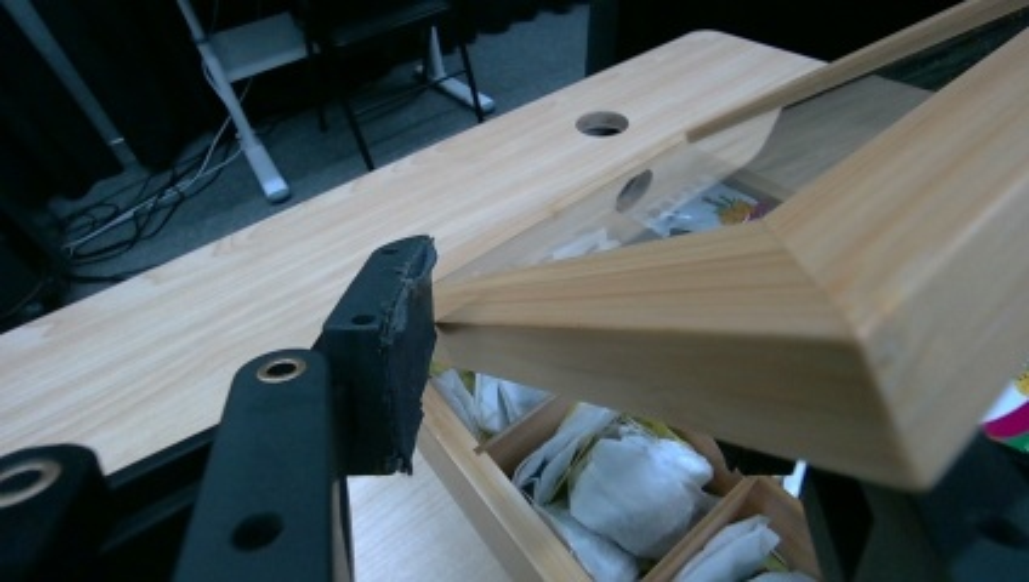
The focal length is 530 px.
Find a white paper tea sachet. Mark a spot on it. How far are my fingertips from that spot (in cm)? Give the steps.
Where the fingertips would meet: at (561, 300), depth ≈ 11.2 cm
White paper tea sachet: at (637, 498), depth ≈ 18.9 cm
Ahead = object depth - fingertip depth = 18.9 - 11.2 = 7.7 cm
Right of the fingertips ≈ 3.4 cm
Down from the fingertips ≈ 7.2 cm
Straight-line distance = √(ahead² + right² + down²) = √(7.7² + 3.4² + 7.2²) = 11.1 cm
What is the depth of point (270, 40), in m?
1.66
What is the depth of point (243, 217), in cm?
159.4
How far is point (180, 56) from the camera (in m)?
1.73
